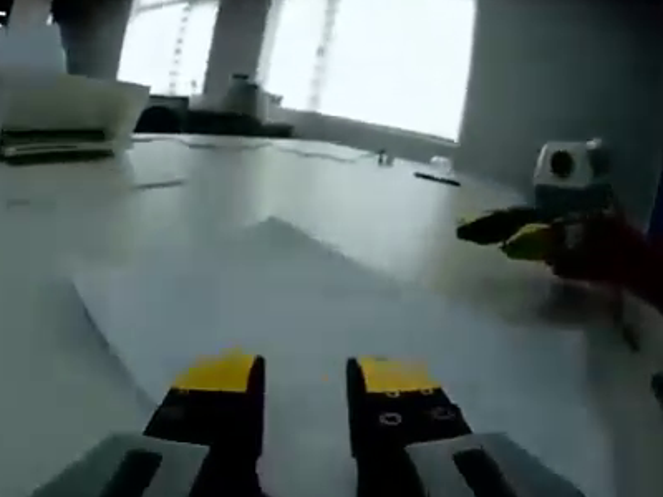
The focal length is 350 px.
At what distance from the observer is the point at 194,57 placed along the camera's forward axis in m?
2.735

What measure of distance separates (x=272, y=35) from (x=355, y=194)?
2.522 metres

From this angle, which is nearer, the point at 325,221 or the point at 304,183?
the point at 325,221

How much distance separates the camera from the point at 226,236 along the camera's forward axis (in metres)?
0.228

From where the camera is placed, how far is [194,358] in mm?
125

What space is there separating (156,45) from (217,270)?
12.802 ft

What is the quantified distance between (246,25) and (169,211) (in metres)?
2.716

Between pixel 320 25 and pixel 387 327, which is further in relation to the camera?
pixel 320 25

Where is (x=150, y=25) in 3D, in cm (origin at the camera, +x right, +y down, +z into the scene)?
(-198.6, -241.1, 288.6)

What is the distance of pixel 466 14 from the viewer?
68.96 inches

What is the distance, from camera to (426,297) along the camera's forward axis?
0.204 metres

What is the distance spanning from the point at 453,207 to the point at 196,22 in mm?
3339

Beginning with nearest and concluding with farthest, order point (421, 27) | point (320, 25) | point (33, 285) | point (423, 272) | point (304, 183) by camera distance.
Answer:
point (33, 285) < point (423, 272) < point (304, 183) < point (421, 27) < point (320, 25)

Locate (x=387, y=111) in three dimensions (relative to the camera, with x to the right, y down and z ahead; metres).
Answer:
(0.388, -0.906, 2.207)

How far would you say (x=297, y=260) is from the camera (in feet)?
0.709

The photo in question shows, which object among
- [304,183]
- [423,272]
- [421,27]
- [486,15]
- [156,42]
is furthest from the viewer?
[156,42]

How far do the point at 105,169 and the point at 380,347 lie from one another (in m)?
0.317

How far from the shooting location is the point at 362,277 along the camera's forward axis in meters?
0.213

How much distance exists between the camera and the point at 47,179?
0.799 ft

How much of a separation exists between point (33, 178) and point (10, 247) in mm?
150

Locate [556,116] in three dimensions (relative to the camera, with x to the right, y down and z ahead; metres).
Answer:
(1.398, -0.730, 1.701)

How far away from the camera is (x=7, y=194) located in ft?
0.644

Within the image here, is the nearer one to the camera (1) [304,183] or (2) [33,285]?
(2) [33,285]
